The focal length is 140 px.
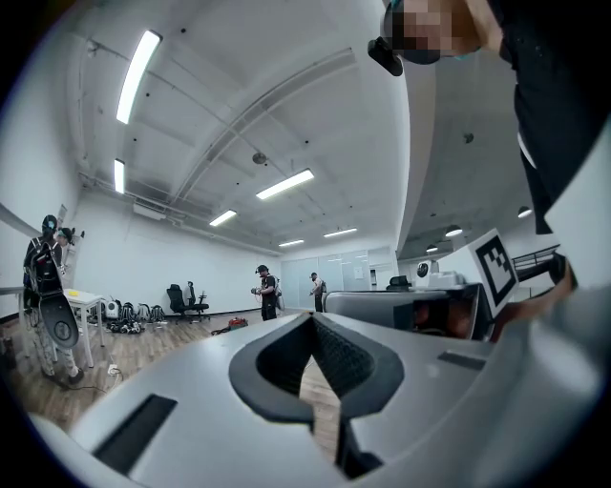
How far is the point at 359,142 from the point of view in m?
2.50

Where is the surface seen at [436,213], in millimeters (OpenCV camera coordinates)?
(5243, -1124, 4623)

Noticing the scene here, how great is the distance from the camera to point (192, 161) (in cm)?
229.3

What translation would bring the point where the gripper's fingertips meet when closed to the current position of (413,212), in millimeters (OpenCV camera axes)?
(1794, -555, 1979)

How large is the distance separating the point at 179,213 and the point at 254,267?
376.9cm

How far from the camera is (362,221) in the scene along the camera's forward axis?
6001mm

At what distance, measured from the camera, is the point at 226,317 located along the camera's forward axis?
429.2 cm

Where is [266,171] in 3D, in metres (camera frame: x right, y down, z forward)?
(-0.973, -1.695, 3.174)

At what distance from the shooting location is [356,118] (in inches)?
78.28

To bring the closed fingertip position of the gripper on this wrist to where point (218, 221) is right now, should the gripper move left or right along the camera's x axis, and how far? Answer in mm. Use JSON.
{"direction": "left", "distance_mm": 2514}

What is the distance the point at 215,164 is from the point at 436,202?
6.74 m

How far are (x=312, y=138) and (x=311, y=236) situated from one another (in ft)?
15.67

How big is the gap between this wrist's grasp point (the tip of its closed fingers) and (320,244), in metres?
6.54

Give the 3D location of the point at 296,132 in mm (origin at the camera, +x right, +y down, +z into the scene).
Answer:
(-204, -2012, 2279)

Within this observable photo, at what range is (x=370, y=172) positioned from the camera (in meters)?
3.30

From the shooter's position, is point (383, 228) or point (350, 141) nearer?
point (350, 141)

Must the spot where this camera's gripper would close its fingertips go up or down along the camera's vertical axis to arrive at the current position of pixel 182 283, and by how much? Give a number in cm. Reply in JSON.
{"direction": "down", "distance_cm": 130.0}

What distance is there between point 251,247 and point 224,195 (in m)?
2.67

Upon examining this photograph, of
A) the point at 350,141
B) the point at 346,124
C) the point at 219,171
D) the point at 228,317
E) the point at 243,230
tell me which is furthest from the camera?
the point at 243,230

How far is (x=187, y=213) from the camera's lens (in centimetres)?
350.3

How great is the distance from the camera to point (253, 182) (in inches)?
137.96

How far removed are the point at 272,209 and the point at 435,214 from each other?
21.341 feet

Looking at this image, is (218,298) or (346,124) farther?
(218,298)

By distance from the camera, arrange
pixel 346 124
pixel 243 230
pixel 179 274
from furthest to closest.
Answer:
pixel 243 230
pixel 179 274
pixel 346 124

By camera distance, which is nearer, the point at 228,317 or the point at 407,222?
the point at 407,222

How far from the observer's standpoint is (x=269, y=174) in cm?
331.1

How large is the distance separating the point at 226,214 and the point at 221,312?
3693 mm
